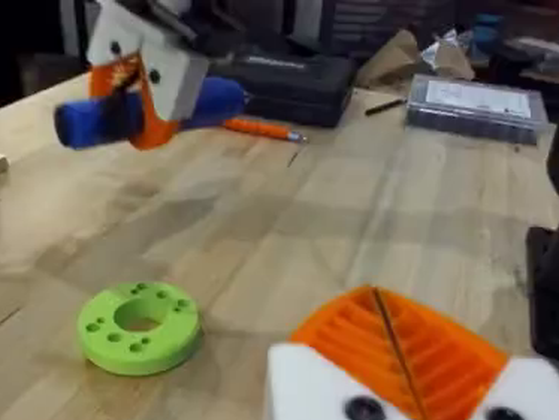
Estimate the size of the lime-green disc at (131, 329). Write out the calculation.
Actual size ≈ 8.5 cm
Endpoints: (78, 329), (199, 329)
Size in pixels = 199 - 78 = 121 px
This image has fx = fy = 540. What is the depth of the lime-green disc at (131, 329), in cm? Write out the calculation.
Distance = focal length * actual size / size in pixels = 540 * 8.5 / 121 = 37.9 cm
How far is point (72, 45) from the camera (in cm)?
261.7
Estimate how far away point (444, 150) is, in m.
0.742
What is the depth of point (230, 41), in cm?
39.9
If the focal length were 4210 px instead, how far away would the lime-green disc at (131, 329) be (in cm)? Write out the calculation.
Distance = focal length * actual size / size in pixels = 4210 * 8.5 / 121 = 295.7 cm
